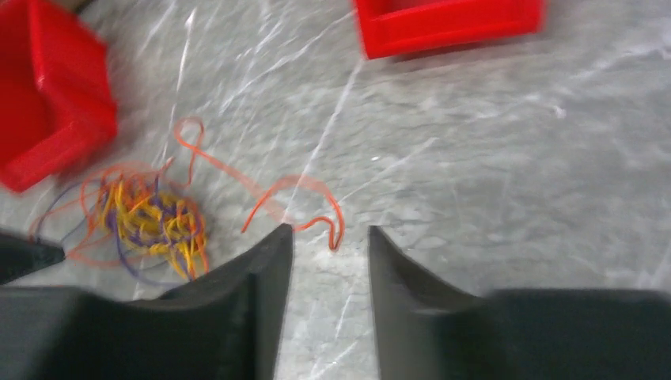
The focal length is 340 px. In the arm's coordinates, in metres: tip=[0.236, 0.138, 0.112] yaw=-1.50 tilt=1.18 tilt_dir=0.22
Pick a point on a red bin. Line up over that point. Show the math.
Red bin: pixel (57, 102)
Where the gripper would land: (385, 253)
Gap right in the picture ≈ -0.278 m
Gap up in the picture ≈ 0.136 m
Picture right, in the arm's axes = (cos(yaw), sin(yaw)) = (cos(-1.50), sin(-1.50)) = (0.071, -0.997)
Picture up, in the arm's axes = (-sin(yaw), cos(yaw)) = (0.997, 0.071)
Move = gap right × picture right + gap up × picture up = -0.278 × (0.071, -0.997) + 0.136 × (0.997, 0.071) = (0.116, 0.287) m
Goal = tip + move = (0.236, 0.138) + (0.116, 0.287) = (0.352, 0.425) m
Distance to move = √(0.116² + 0.287²) = 0.310 m
Lined up already (within 0.02 m)? 0.310 ≥ 0.02, so no
